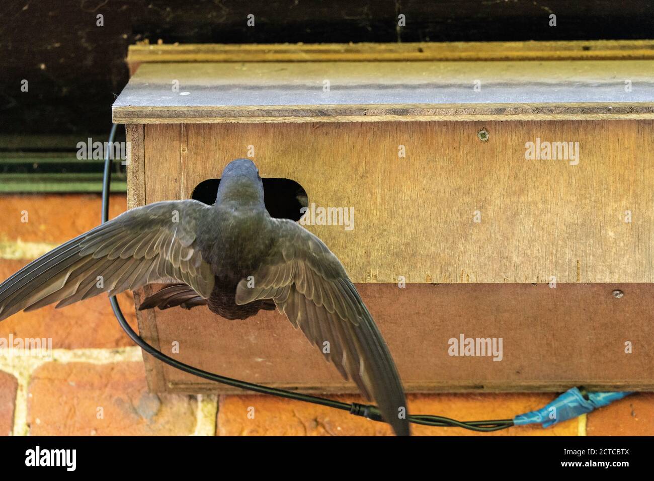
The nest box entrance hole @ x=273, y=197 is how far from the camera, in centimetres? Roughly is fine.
76

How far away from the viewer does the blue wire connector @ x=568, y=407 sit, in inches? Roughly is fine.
30

